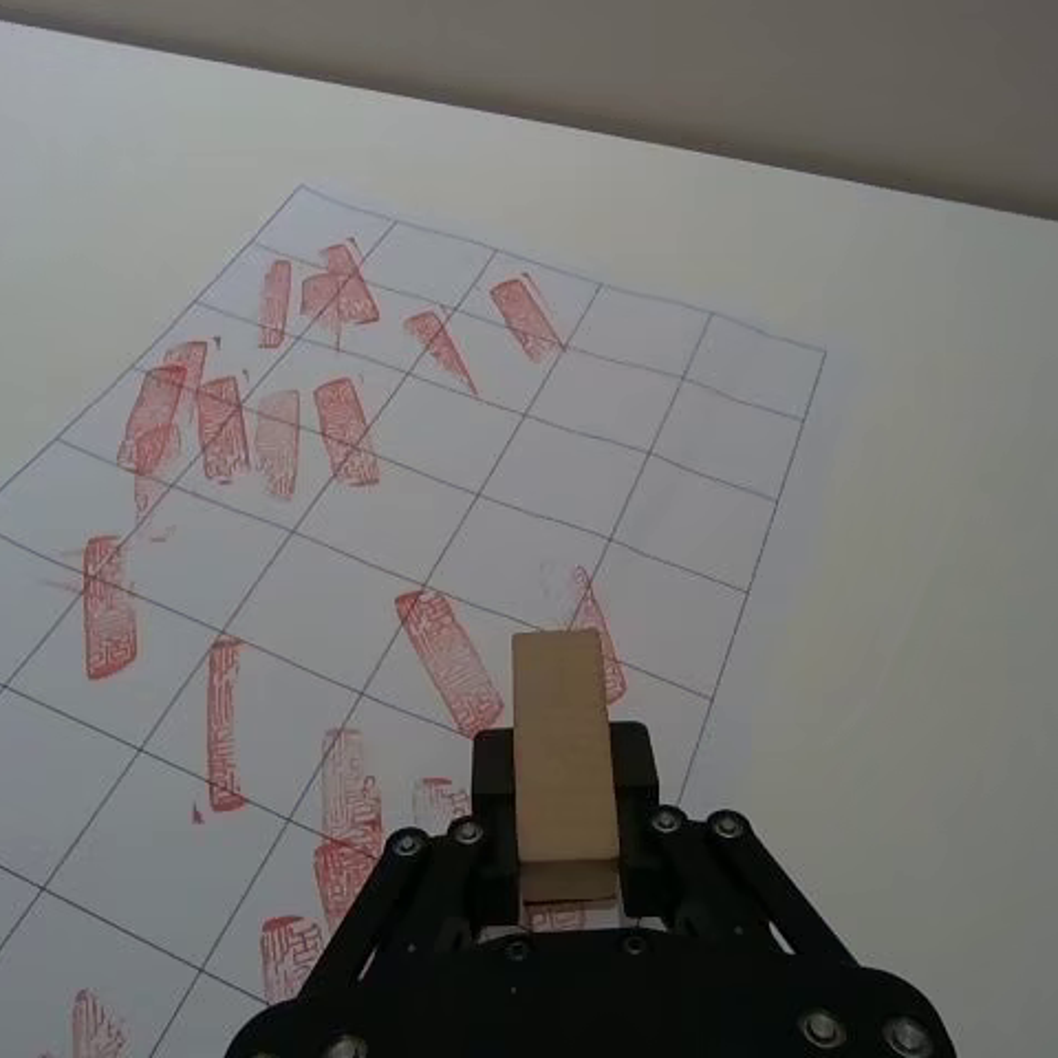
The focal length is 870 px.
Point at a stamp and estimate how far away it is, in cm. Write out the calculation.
Position in the image: (444, 649)
Edges: (426, 671), (472, 646)
Span in pixels = √((472 − 426)² + (671 − 646)²) = 52 px
Actual span ≈ 1.4 cm
Depth = focal length × actual span ÷ span in pixels = 870 × 1.4 ÷ 52 = 23.4 cm
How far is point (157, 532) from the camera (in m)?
0.24
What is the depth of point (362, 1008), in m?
0.10
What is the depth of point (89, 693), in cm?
22.1
